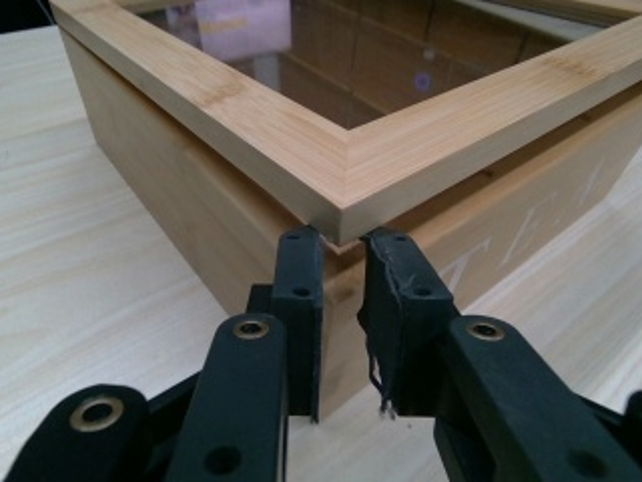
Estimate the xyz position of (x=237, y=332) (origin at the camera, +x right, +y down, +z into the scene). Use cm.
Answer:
(-1.3, 1.4, 6.8)

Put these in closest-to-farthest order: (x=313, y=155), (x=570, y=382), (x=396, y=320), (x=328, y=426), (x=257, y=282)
(x=396, y=320) < (x=313, y=155) < (x=257, y=282) < (x=328, y=426) < (x=570, y=382)

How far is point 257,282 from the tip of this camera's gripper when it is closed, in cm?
3.8

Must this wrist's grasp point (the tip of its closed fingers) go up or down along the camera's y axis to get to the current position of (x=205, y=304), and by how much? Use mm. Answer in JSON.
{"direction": "down", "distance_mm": 21}

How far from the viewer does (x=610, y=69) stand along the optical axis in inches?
6.36

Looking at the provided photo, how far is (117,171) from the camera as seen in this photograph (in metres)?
0.261

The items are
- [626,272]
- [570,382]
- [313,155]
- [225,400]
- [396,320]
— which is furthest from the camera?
[626,272]

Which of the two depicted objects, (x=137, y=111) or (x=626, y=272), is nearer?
(x=137, y=111)

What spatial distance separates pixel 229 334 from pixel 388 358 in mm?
31

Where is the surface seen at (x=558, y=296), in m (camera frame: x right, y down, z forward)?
(0.115, 0.027, 0.214)

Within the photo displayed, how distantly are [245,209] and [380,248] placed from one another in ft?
0.154

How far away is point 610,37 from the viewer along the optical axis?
0.612ft

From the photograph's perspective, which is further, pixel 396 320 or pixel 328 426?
pixel 328 426

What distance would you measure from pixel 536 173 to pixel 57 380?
0.198 metres

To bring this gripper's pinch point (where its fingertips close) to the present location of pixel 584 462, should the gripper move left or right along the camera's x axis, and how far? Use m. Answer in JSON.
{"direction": "right", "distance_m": 0.023}

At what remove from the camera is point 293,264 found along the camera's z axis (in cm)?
8.2

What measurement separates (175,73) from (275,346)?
0.118 metres

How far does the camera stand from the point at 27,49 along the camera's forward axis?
37.9 cm

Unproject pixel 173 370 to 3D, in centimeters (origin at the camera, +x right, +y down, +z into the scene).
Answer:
(-5.9, 5.2, 17.2)

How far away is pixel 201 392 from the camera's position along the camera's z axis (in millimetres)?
56

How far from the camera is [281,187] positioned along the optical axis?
0.329 feet

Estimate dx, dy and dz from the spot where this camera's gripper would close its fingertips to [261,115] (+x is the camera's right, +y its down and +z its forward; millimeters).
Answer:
(-21, -41, 4)

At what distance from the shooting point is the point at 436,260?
13.3 cm

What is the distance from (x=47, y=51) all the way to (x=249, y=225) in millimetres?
382

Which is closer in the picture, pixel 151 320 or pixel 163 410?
pixel 163 410

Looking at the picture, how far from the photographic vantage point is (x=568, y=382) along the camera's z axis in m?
0.181
